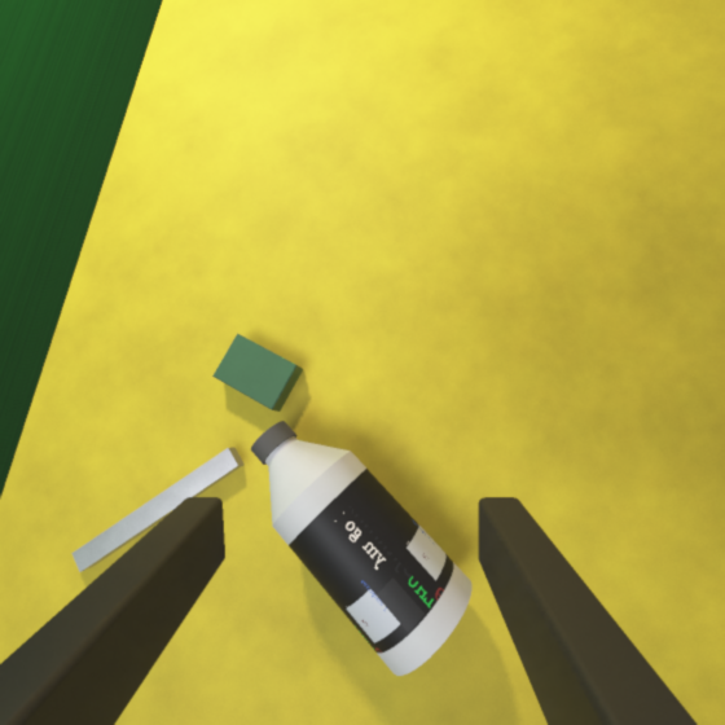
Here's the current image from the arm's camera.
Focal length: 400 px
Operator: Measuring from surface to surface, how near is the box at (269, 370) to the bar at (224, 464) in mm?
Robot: 42 millimetres
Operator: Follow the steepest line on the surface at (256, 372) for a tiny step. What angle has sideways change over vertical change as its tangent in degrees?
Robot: 90°
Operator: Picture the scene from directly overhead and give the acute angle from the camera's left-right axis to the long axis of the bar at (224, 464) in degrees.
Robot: 33°
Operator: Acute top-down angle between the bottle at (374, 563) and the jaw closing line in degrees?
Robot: 46°
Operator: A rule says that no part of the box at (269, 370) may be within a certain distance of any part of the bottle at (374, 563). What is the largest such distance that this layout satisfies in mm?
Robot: 17 millimetres
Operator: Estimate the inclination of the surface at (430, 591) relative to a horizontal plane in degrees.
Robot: 33°
